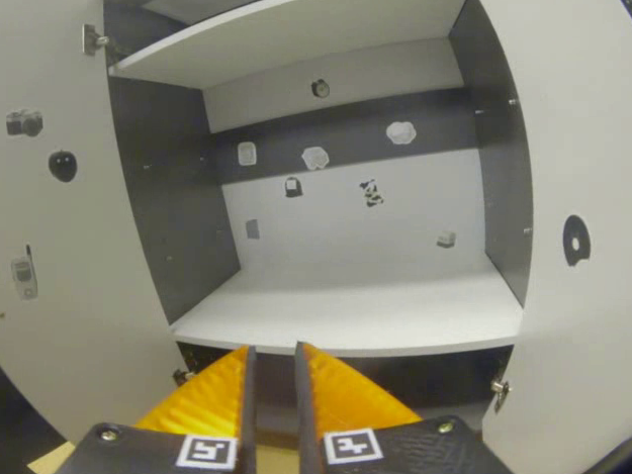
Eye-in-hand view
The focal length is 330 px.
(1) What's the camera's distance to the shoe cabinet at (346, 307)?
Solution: around 471 mm
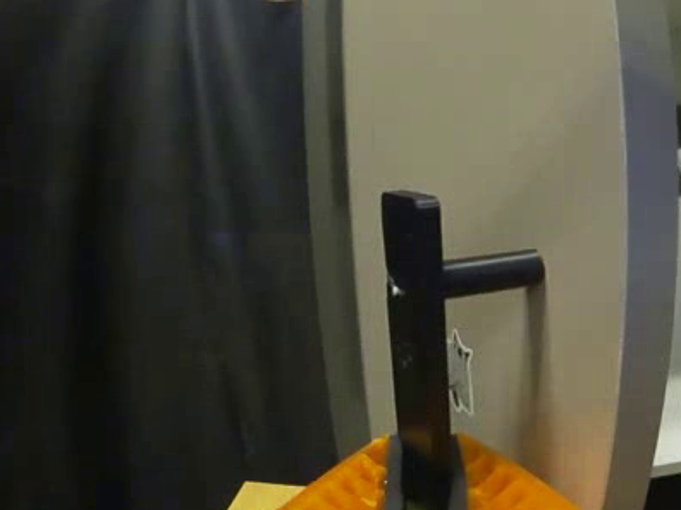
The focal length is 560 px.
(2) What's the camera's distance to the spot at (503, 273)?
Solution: around 122 mm
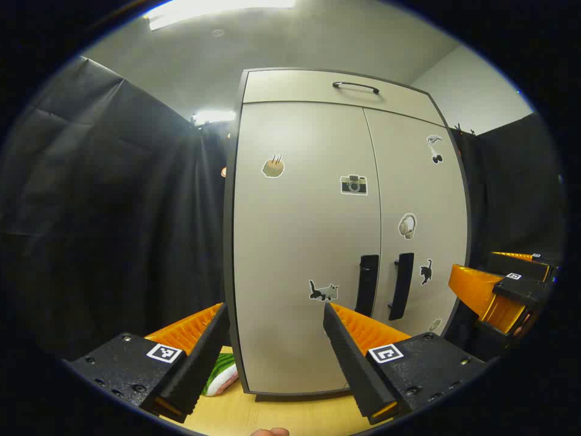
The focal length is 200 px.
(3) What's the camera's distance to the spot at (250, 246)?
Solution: around 296 mm
